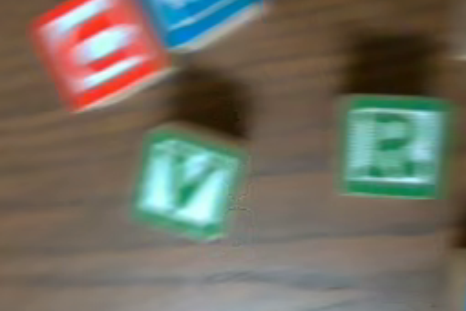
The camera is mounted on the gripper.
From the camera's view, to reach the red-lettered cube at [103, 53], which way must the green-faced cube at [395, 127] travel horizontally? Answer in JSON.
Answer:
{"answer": "left"}
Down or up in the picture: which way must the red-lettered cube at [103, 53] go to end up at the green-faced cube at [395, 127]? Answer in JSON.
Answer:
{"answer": "down"}
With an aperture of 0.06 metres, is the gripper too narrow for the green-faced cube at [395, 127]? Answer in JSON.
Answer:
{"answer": false}
